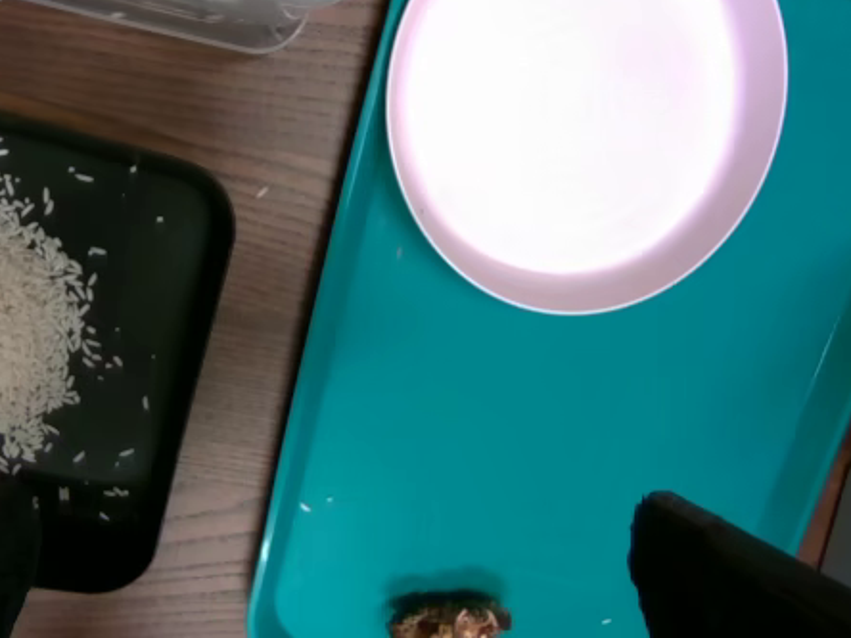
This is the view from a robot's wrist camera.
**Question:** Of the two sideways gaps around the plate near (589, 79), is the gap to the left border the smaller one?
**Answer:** no

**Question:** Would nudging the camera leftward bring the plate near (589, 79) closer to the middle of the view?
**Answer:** no

